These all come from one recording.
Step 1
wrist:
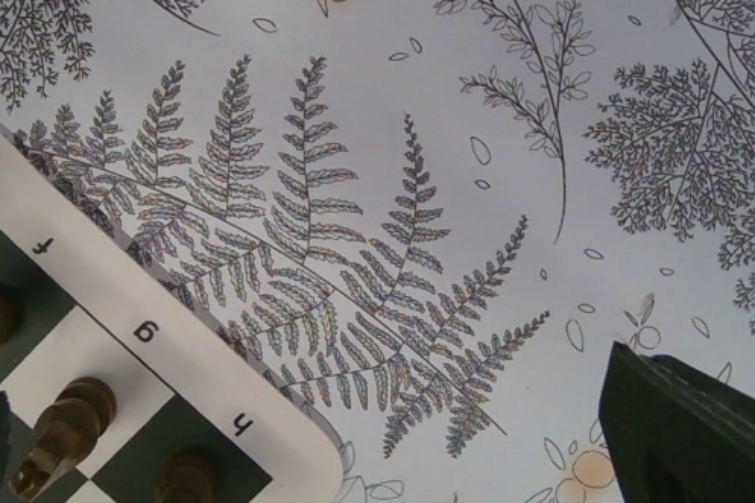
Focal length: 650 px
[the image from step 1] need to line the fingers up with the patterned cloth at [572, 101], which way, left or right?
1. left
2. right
2

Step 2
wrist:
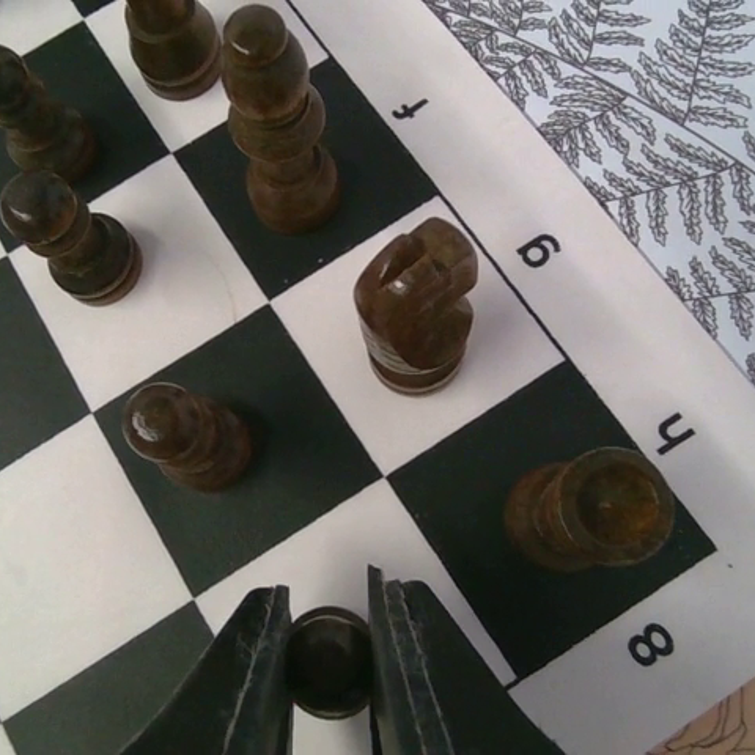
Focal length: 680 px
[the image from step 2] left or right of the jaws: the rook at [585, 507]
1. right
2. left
1

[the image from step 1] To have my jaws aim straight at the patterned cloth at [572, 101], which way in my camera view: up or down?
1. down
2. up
2

